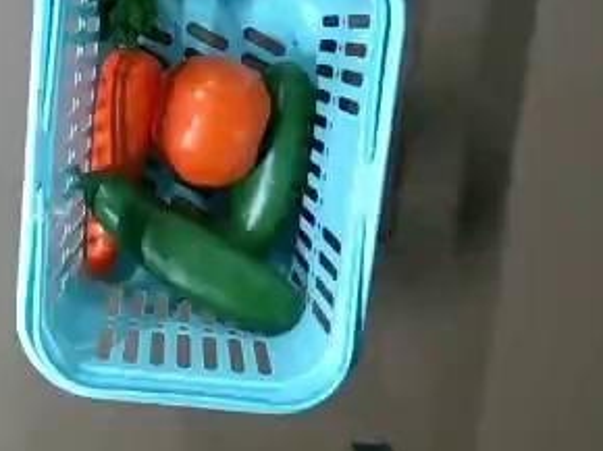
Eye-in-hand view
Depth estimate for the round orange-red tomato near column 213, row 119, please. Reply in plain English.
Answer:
0.515 metres, roughly.
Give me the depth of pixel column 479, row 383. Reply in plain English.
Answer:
The depth is 0.668 metres.
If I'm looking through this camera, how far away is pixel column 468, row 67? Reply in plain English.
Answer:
Roughly 0.607 metres from the viewpoint.
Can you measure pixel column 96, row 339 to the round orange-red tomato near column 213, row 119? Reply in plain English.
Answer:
Looks like 0.160 metres.
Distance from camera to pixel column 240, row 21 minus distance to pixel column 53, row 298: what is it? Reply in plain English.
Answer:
About 0.085 metres further away.
